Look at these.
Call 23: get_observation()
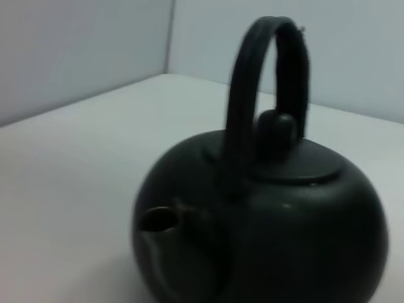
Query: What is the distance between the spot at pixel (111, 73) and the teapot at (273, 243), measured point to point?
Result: The segment joining the spot at pixel (111, 73) and the teapot at (273, 243) has a length of 48.8 cm.
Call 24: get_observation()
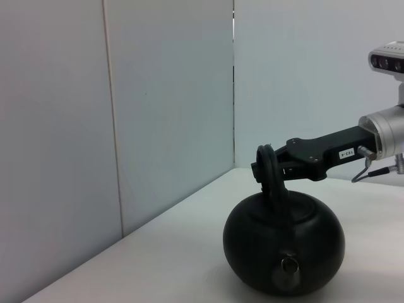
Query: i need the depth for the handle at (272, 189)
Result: The depth of the handle at (272, 189) is 41.4 cm.
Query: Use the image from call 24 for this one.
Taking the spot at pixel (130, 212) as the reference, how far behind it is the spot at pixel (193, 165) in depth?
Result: The difference in camera distance, the spot at pixel (193, 165) minus the spot at pixel (130, 212), is 15.4 cm.
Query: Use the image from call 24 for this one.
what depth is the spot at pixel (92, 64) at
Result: The spot at pixel (92, 64) lies at roughly 50.1 cm from the camera.
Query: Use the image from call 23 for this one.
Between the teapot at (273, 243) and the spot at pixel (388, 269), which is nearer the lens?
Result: Weighing the spot at pixel (388, 269) against the teapot at (273, 243) for camera distance, the nearer is the teapot at (273, 243).
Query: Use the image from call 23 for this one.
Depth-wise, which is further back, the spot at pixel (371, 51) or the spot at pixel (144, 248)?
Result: In terms of distance to the camera, between the spot at pixel (371, 51) and the spot at pixel (144, 248) the larger belongs to the spot at pixel (371, 51).
